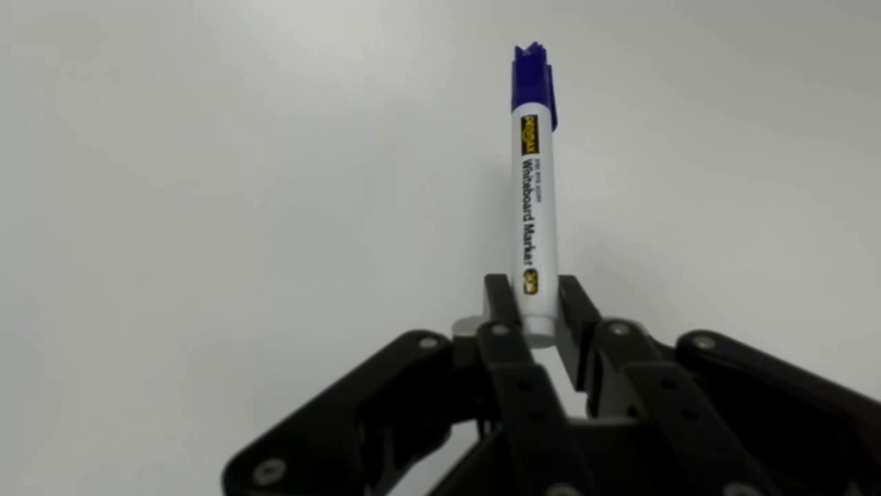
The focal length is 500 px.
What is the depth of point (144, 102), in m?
0.36
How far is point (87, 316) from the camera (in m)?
0.35
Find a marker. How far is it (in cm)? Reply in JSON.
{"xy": [533, 107], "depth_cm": 18.8}
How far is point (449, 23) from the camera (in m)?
0.33
